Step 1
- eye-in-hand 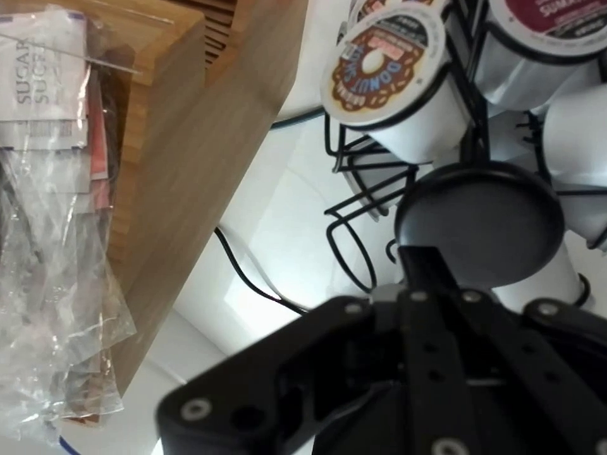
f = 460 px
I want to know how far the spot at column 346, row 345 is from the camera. 11.4 centimetres.
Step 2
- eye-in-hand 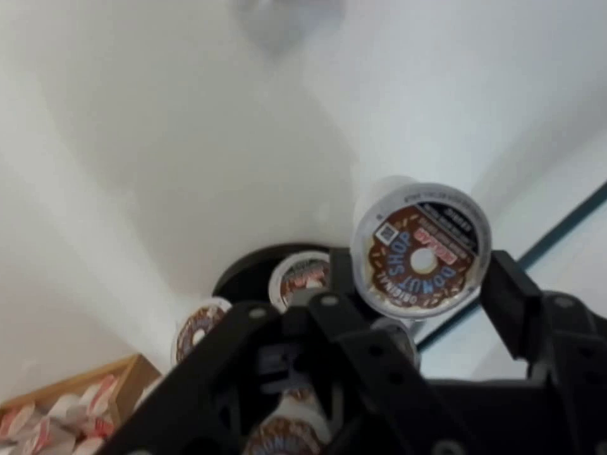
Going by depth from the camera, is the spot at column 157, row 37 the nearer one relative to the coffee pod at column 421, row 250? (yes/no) No.
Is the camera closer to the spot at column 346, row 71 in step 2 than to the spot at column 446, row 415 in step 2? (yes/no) No.
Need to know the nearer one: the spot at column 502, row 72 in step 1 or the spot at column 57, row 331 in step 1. That's the spot at column 502, row 72 in step 1.
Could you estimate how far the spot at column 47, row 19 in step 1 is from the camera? Approximately 23.2 centimetres.
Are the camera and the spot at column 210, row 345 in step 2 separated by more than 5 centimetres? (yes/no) Yes.
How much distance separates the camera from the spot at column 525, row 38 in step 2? Looks like 24.0 centimetres.
